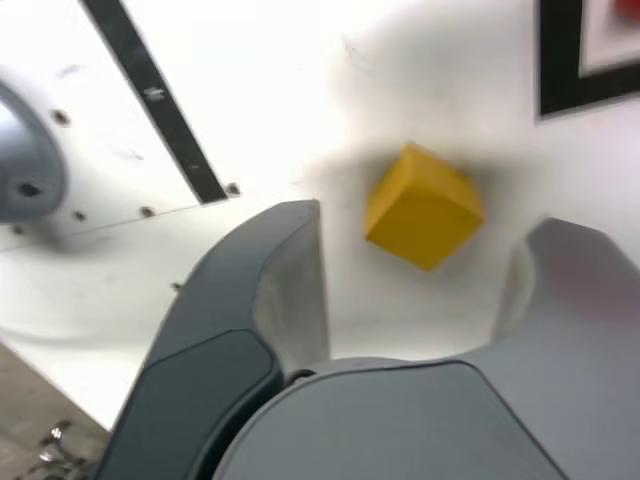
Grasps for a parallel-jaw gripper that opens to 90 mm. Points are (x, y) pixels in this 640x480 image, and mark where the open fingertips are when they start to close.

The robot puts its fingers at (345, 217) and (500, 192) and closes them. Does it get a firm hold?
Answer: Yes

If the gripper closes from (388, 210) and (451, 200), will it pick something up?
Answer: No

